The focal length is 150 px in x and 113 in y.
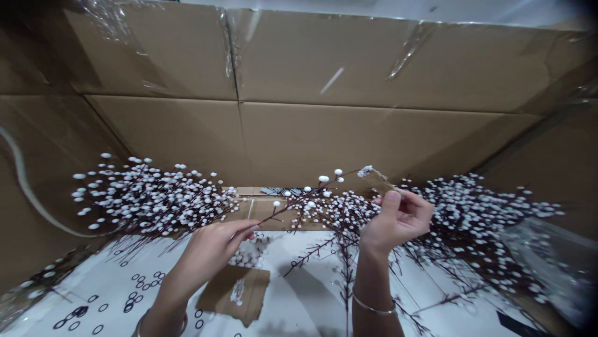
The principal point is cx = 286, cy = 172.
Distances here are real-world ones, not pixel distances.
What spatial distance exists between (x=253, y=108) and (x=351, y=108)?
0.783ft

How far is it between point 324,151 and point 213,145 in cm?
33.3

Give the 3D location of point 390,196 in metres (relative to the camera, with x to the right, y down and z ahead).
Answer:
(0.149, 0.046, 0.210)

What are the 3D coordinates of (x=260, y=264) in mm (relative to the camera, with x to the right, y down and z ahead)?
(-65, 316, 377)

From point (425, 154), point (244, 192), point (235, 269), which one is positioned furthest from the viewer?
point (244, 192)

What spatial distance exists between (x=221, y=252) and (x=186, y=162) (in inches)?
15.83

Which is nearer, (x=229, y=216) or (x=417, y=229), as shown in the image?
(x=417, y=229)

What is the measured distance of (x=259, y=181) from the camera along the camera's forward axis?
1.823ft

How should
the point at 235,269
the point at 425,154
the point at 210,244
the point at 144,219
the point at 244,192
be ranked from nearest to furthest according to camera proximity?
the point at 210,244, the point at 235,269, the point at 144,219, the point at 425,154, the point at 244,192

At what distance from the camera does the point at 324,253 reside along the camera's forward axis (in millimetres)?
411

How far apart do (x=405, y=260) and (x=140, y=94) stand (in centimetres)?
86.8

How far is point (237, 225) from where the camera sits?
21.6 cm

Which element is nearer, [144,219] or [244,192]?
[144,219]

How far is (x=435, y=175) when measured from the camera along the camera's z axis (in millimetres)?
547

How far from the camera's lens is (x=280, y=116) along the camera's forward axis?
0.371m

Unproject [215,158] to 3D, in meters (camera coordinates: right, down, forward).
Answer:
(-0.219, -0.054, 0.460)

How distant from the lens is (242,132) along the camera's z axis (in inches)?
15.70

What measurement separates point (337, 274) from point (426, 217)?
1.058ft

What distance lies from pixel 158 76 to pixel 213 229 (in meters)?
0.421

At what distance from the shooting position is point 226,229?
0.203m

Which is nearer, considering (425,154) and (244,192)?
(425,154)

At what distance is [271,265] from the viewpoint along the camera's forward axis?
0.376 meters

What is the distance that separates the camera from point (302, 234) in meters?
0.466
